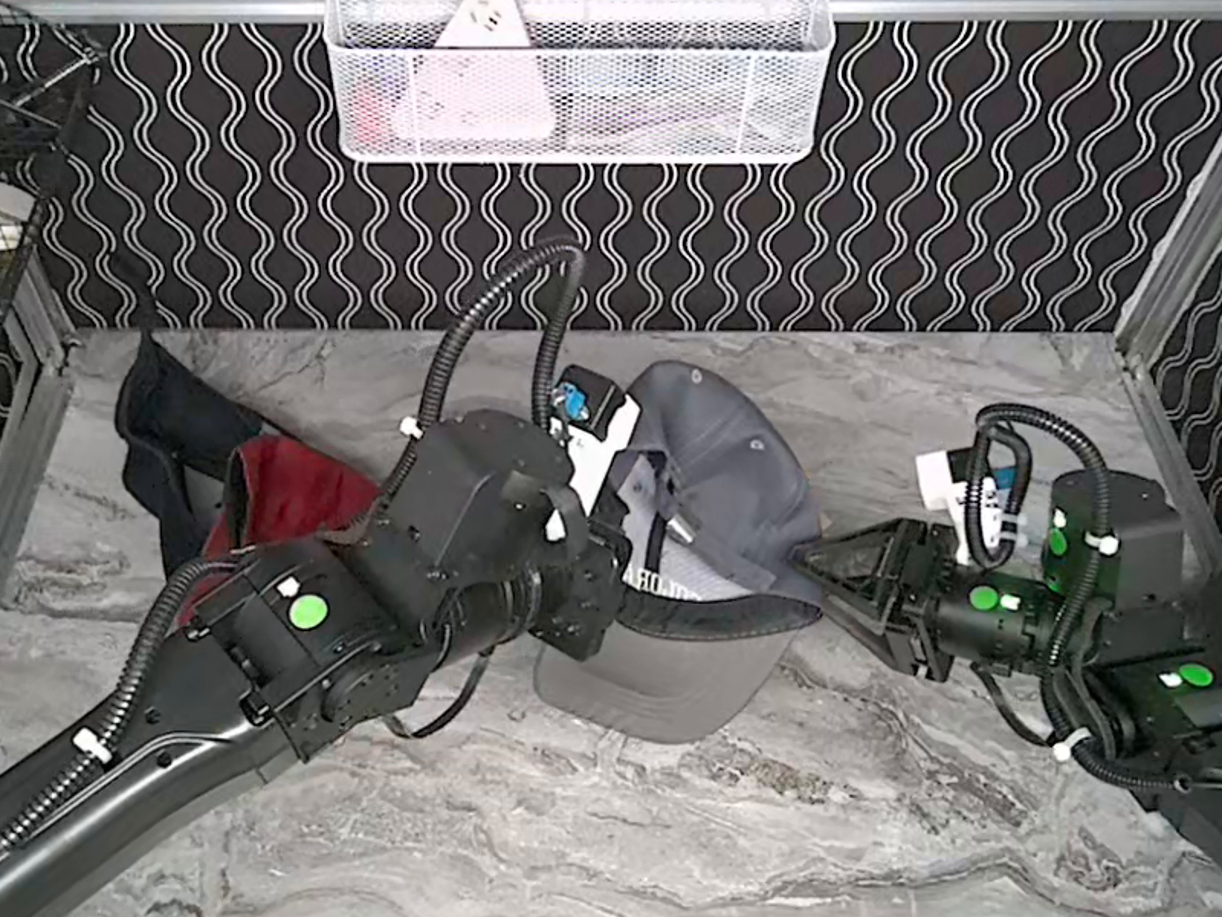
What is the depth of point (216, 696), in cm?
45.0
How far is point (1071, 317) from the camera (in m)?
1.257
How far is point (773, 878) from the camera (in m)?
0.876
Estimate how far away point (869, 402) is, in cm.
118.0
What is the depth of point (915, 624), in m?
0.673
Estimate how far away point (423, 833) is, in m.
0.898
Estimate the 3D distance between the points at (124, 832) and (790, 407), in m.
0.877
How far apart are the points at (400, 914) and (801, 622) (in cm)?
38.1
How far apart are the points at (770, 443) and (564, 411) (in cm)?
22.0
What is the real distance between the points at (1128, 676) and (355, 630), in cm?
40.2
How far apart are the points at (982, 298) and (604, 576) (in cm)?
81.6
